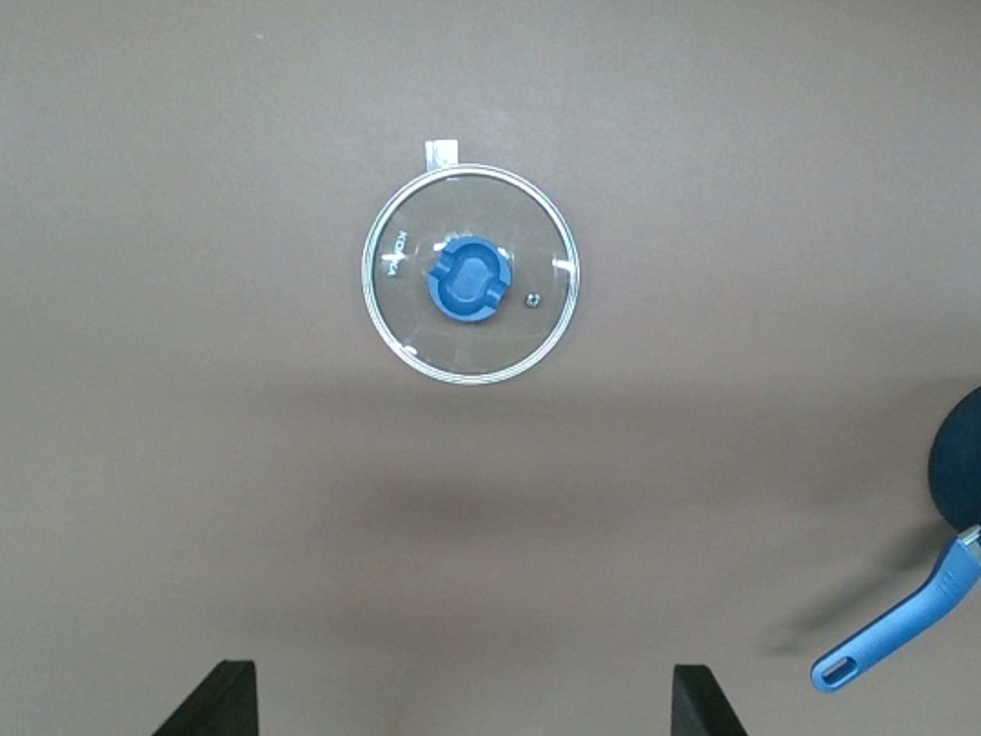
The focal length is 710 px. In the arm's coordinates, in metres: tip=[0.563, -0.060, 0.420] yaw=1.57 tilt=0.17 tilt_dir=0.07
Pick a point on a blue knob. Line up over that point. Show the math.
Blue knob: pixel (467, 280)
Where the gripper would land: (493, 355)
Gap right in the picture ≈ -0.017 m
Gap up in the picture ≈ 0.064 m
Picture right, in the arm's axes = (cos(yaw), sin(yaw)) = (cos(1.57), sin(1.57)) = (0.001, 1.000)
Picture up, in the arm's axes = (-sin(yaw), cos(yaw)) = (-1.000, 0.001)
Move = gap right · picture right + gap up · picture up = -0.017 · (0.001, 1.000) + 0.064 · (-1.000, 0.001) = (-0.064, -0.017) m
Goal = tip + move = (0.563, -0.060) + (-0.064, -0.017) = (0.499, -0.077) m
Distance to move = √((-0.064)² + (-0.017)²) = 0.066 m
Already lined up (within 0.02 m)? 0.066 ≥ 0.02, so no
